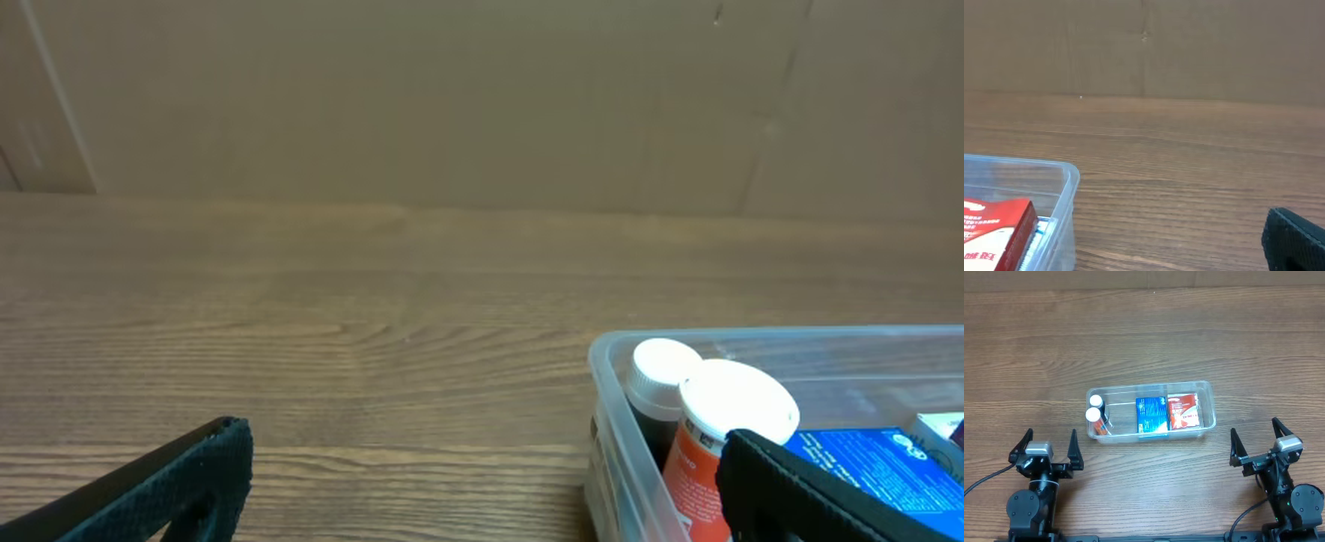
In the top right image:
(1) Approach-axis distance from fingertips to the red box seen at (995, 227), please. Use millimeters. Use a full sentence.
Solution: For the fingertips to be even with the red box seen at (995, 227), the arm must advance 116mm.
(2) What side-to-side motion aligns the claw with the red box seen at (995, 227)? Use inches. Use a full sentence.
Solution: The left/right displacement of the red box seen at (995, 227) relative to the tool tip is 3.4in to the left.
